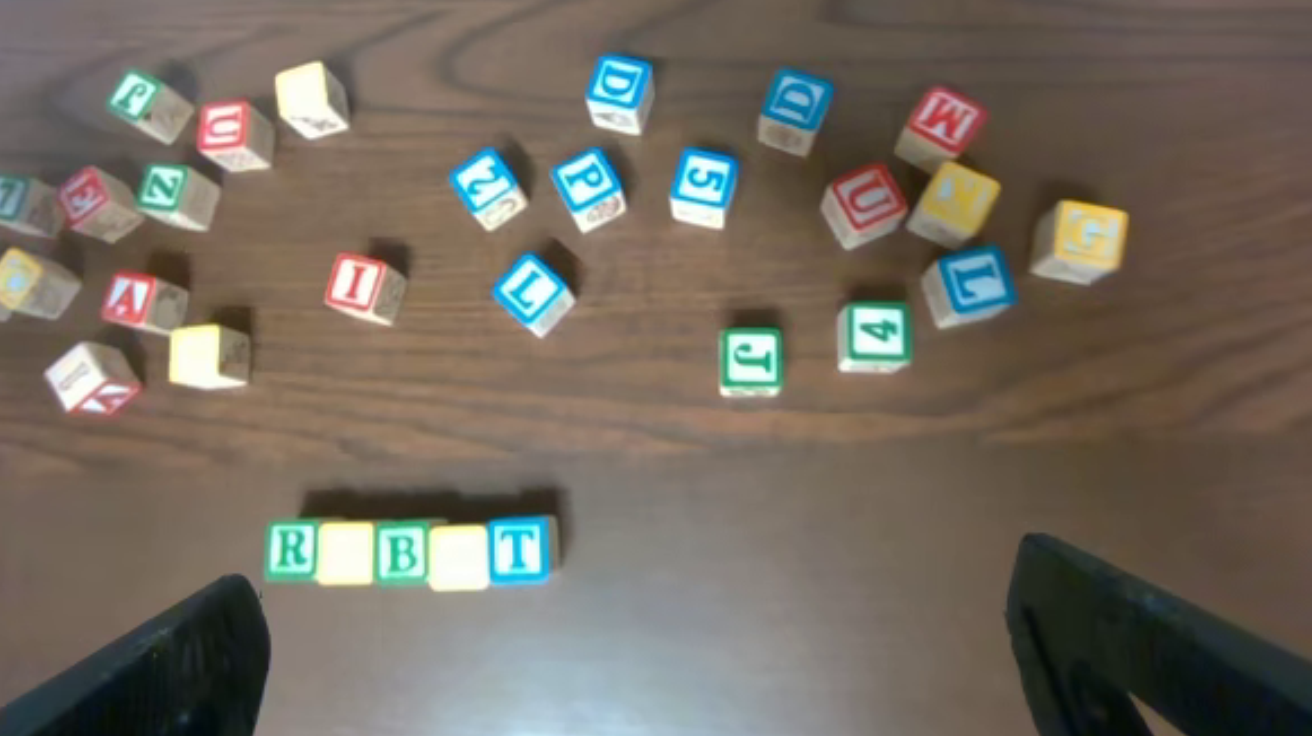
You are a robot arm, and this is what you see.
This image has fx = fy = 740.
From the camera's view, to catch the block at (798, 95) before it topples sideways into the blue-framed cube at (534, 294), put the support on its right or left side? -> Left.
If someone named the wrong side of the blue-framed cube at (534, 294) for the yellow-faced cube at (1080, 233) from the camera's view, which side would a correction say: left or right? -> Right.
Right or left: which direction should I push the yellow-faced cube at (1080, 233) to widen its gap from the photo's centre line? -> Right.
